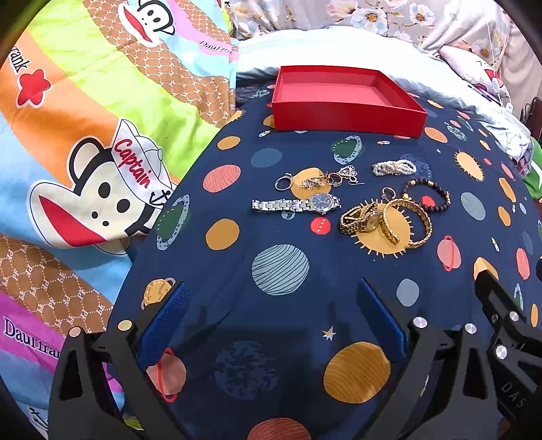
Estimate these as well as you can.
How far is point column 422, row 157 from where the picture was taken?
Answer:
It's about 23.2 cm away.
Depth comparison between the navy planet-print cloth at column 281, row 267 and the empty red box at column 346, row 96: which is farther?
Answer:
The empty red box lies farther out.
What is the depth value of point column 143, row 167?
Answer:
Estimated at 26.3 cm.
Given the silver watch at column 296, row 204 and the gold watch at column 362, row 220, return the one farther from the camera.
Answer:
That would be the silver watch.
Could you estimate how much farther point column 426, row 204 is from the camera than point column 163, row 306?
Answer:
Roughly 10.8 cm farther from the camera.
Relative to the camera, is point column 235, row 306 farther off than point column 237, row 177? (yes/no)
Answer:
no
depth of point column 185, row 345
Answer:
Around 14.1 cm.
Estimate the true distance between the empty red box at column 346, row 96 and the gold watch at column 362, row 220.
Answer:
Best guess: 31.4 cm.
